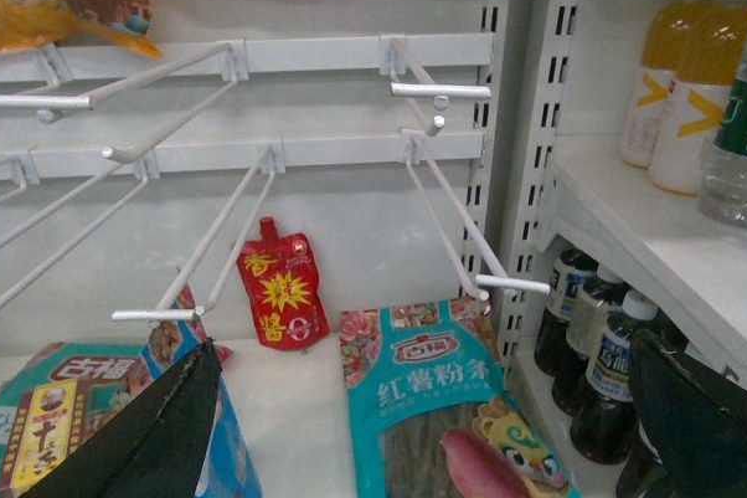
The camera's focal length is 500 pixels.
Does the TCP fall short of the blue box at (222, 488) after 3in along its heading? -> yes
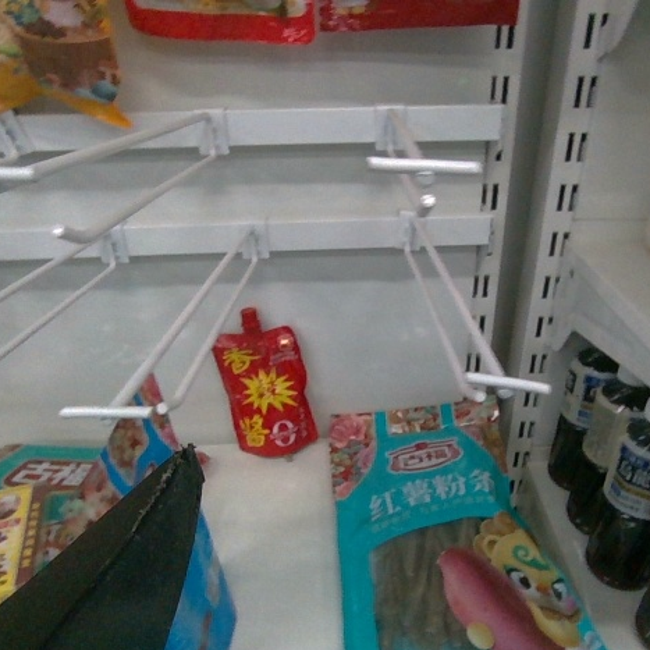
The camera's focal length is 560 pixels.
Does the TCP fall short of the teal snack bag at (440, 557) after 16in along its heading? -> no
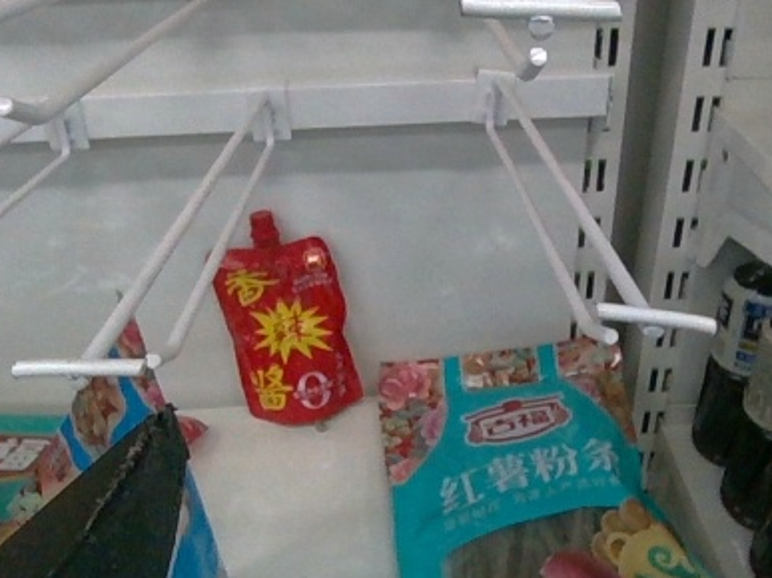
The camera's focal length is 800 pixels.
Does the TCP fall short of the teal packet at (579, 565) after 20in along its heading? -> no
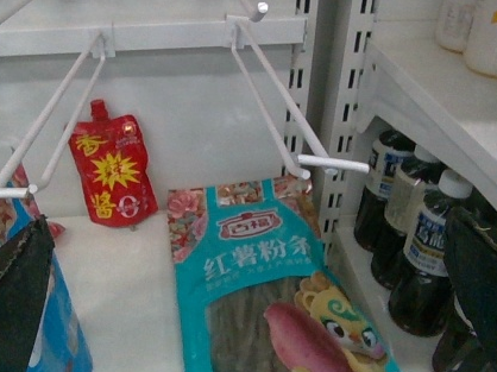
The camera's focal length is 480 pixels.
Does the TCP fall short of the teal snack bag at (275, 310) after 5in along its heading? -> yes
